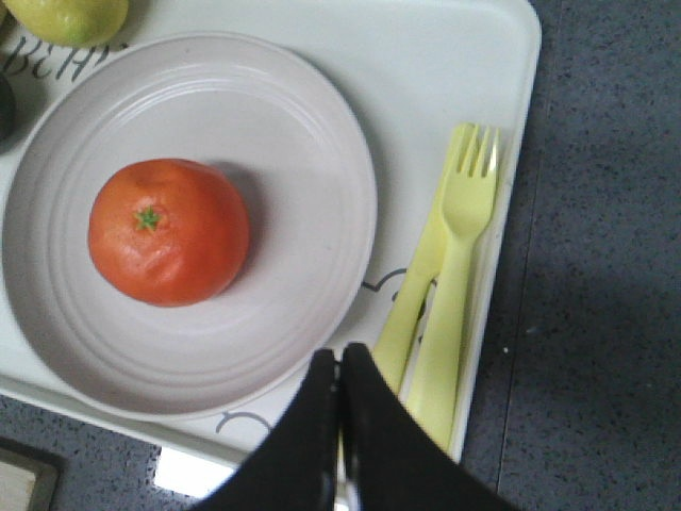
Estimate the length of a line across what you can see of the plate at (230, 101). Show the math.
Physical span: about 19.6 cm
Opposite edges: (37, 354), (342, 96)
Apparent span = sqrt((342 - 37)^2 + (354 - 96)^2) = 399 px
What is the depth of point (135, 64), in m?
0.297
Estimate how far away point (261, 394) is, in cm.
23.6
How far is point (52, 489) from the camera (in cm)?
26.6
